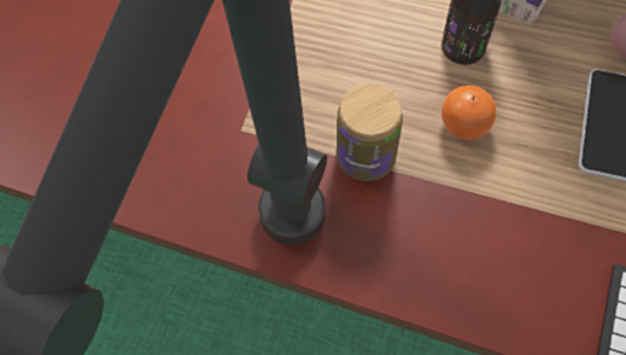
lens-to-phone seen at 614,126 distance (cm) ... 96
depth to the bottle seen at 472,17 (cm) ... 92
pixel 610,68 observed depth (cm) ... 101
